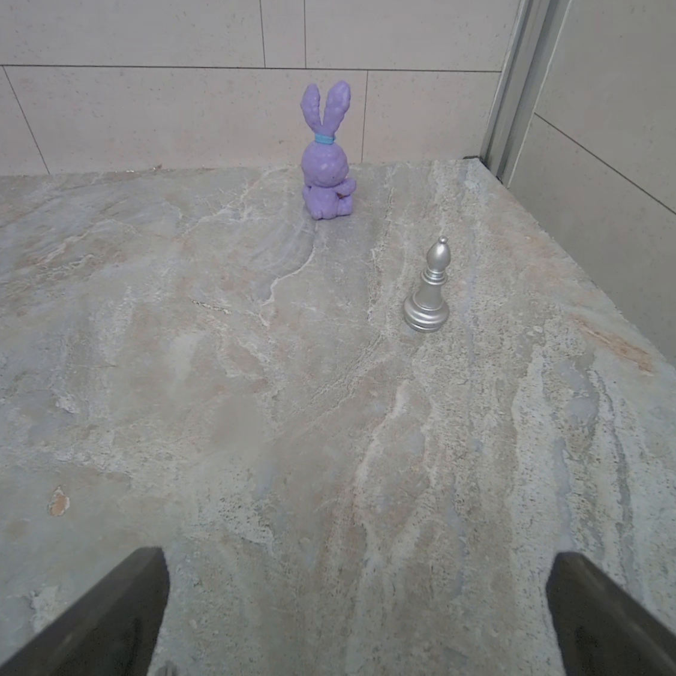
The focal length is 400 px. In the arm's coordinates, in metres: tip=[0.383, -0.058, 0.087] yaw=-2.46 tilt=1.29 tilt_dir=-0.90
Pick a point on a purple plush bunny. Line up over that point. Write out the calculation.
Purple plush bunny: pixel (327, 192)
Where the gripper would land: (348, 651)
Gap right in the image ≈ -0.025 m
Gap up in the image ≈ 0.275 m
Image right, in the arm's axes = (cos(yaw), sin(yaw)) = (cos(-2.46), sin(-2.46)) = (-0.777, -0.630)
Image up, in the arm's axes = (-sin(yaw), cos(yaw)) = (0.630, -0.777)
Move = gap right × image right + gap up × image up = -0.025 × (-0.777, -0.630) + 0.275 × (0.630, -0.777) = (0.193, -0.198) m
Target = tip + move = (0.383, -0.058) + (0.193, -0.198) = (0.576, -0.256) m
Distance to move = √(0.193² + (-0.198)²) = 0.277 m
Lined up before the move (within 0.02 m)? 0.277 ≥ 0.02, so no
